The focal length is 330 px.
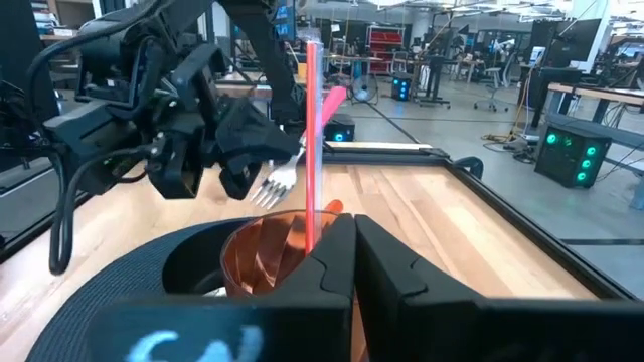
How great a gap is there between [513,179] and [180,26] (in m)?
3.216

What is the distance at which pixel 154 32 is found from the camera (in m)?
0.315

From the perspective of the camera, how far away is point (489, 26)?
4491 millimetres

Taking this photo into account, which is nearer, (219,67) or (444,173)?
(219,67)

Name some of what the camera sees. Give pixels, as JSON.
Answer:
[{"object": "red stick", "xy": [313, 142]}, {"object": "stem", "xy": [297, 159]}, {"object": "pink handle", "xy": [332, 100]}]

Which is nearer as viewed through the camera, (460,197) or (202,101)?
(202,101)

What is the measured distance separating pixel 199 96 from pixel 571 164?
11.180 ft

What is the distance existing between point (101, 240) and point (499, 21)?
538.7cm

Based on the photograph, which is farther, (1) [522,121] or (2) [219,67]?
(1) [522,121]

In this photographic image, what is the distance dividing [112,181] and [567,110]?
396.2cm

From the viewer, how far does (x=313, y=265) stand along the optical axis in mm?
69

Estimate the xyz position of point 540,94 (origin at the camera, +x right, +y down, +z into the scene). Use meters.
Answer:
(2.313, -0.880, 3.360)

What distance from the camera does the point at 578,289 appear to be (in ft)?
1.275

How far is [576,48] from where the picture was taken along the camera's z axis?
309.2cm

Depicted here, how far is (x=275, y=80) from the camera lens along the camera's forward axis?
623mm

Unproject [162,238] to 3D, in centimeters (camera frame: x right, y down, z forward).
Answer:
(-21.7, 8.4, 44.5)

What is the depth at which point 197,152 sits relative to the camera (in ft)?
1.078

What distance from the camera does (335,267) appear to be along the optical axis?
0.223 feet
